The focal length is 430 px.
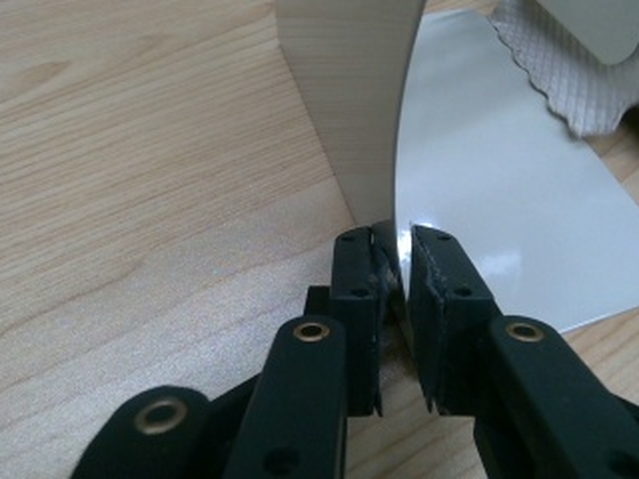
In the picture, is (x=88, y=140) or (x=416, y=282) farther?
(x=88, y=140)

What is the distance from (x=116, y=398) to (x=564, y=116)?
0.509 feet

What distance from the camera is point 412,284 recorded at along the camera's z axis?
0.092 meters

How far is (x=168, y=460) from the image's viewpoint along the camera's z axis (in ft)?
0.166

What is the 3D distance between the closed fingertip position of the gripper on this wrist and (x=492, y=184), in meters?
0.039

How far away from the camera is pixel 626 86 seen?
13.6 centimetres

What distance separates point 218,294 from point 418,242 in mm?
54

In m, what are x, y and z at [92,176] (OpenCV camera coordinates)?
(-0.068, -0.019, 0.135)

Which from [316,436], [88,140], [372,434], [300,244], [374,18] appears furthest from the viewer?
[88,140]

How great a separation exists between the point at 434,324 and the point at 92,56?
0.526 ft

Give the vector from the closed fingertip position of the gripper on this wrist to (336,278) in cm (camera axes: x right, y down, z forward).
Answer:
(-1.5, 0.1, -3.1)

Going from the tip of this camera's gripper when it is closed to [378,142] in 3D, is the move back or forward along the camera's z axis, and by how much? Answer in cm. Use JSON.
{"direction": "back", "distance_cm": 2.8}

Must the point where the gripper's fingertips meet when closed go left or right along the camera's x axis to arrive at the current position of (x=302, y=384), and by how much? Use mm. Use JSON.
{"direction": "left", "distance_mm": 20}

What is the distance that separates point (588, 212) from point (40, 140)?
0.166m

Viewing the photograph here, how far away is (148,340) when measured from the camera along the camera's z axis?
0.355ft

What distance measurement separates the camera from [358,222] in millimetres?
115

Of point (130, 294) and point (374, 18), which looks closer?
point (374, 18)

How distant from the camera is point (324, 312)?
0.262ft

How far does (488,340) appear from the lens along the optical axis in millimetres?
67

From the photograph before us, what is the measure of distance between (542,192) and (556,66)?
0.227ft

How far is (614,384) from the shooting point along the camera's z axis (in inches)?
3.93

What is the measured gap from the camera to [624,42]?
137mm

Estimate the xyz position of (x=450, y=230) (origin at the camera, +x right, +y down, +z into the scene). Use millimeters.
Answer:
(33, -2, 108)

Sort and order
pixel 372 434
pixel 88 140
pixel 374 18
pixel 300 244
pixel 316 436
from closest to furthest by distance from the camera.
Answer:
1. pixel 316 436
2. pixel 374 18
3. pixel 372 434
4. pixel 300 244
5. pixel 88 140

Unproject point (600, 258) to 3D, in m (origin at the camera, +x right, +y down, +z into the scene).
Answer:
(0.068, 0.005, 0.101)

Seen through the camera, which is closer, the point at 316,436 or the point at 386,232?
the point at 316,436

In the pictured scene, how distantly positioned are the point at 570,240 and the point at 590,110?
0.200ft
